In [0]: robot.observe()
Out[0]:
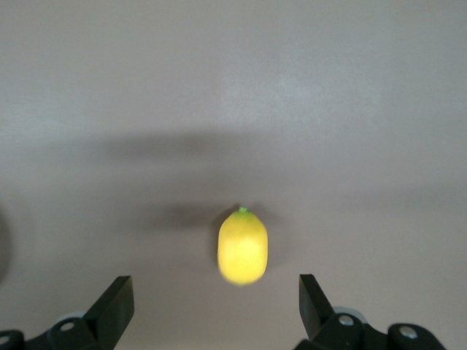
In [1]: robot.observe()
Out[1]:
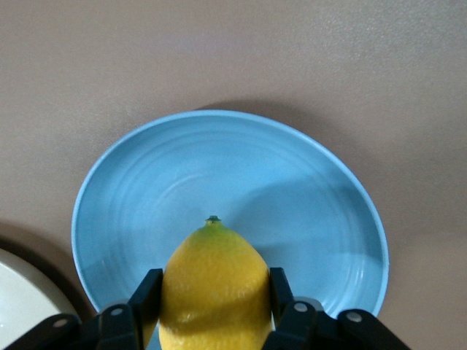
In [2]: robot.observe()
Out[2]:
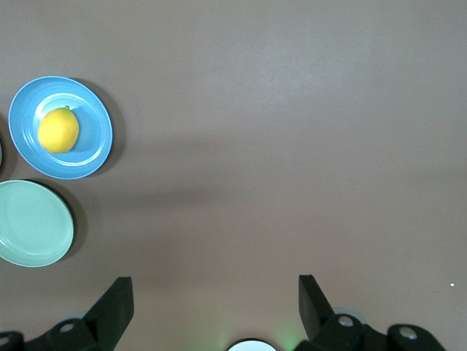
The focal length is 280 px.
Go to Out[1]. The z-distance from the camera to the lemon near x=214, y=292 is 12.5cm.
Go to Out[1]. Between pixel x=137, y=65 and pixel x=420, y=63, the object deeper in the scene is pixel x=137, y=65.
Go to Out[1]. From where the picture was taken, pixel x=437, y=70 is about 14.8cm away.
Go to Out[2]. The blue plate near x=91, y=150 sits 56.4cm from the camera.
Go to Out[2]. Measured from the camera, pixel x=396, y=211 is 59.6cm away.
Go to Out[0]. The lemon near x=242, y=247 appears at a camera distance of 31.1cm.
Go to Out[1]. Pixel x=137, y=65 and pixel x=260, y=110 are 8.1cm apart.
